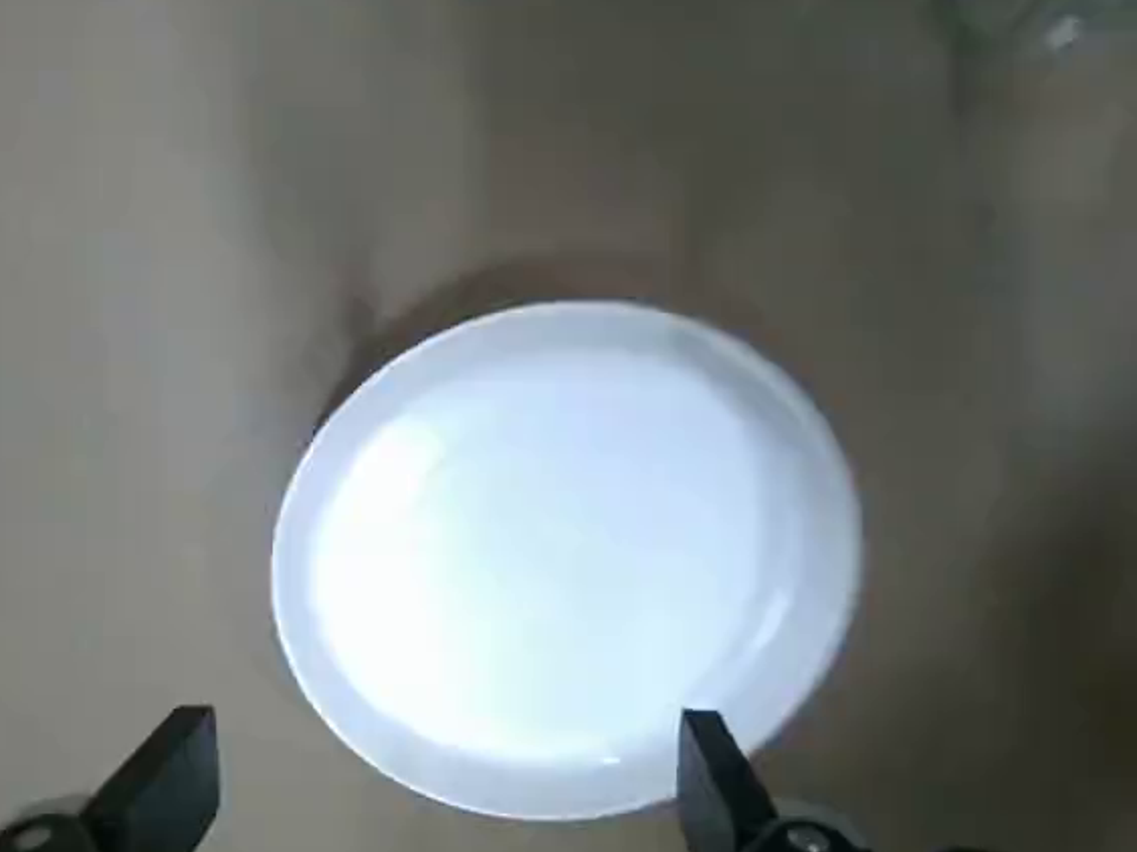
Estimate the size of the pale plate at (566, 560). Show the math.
True size ≈ 19.2 cm
Edge pixels: (271, 562), (861, 562)
Size in pixels = 861 − 271 = 590 px
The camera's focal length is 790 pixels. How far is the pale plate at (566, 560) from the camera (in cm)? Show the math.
Distance from the camera = focal length × true size / size in pixels = 790 × 19.2 / 590 = 25.7 cm
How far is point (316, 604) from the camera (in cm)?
26.3
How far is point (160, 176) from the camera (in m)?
0.220
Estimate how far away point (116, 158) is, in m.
0.218
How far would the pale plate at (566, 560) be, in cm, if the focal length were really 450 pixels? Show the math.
Distance from the camera = focal length × true size / size in pixels = 450 × 19.2 / 590 = 14.6 cm
